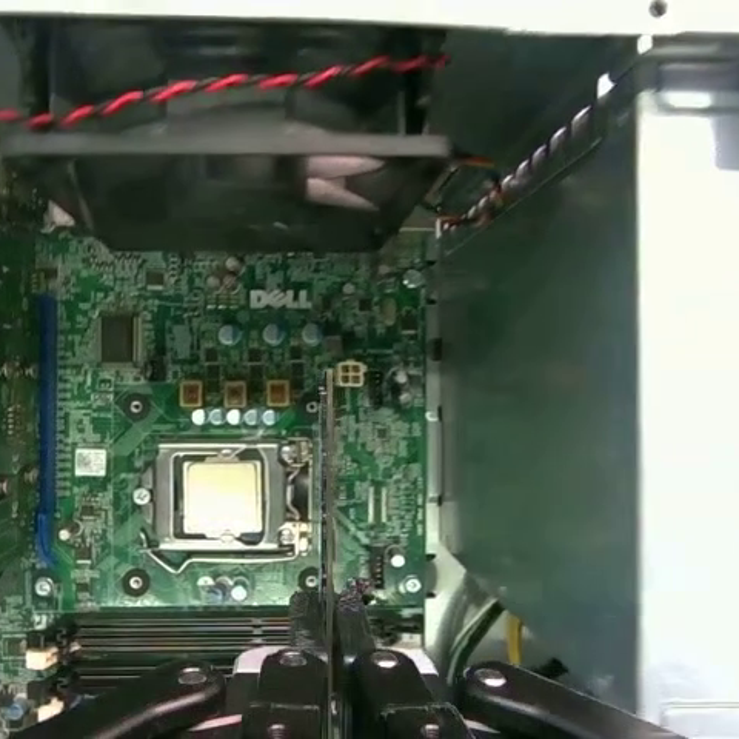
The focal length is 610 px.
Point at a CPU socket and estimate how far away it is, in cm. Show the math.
Location: (227, 496)
Edge pixels: (154, 498), (307, 498)
Span in the image = 307 - 154 = 153 px
True span: about 6.4 cm
Depth = focal length * true span / span in the image = 610 * 6.4 / 153 = 25.5 cm
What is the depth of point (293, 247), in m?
0.209
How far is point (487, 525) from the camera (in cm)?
21.5
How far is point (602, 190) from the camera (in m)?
0.138
